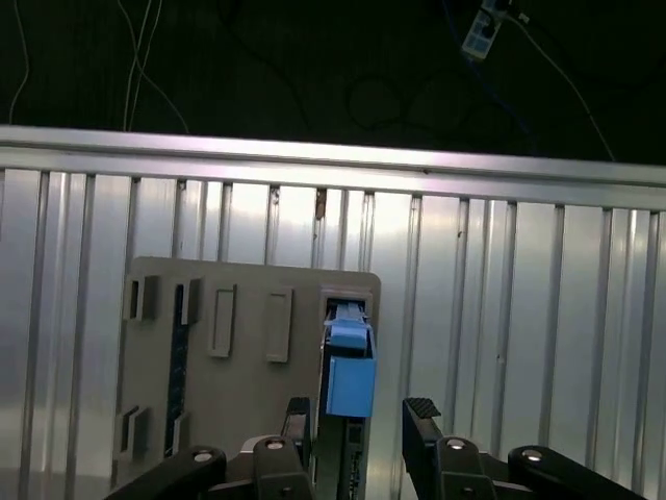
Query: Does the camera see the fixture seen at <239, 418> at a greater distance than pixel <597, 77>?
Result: No.
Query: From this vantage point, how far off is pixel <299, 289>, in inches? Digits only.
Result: 13.2
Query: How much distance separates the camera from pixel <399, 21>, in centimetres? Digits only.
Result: 115.5
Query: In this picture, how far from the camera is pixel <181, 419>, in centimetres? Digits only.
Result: 32.2
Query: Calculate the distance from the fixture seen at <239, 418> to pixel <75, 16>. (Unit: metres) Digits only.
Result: 1.377
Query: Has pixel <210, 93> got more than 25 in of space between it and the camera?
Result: Yes.
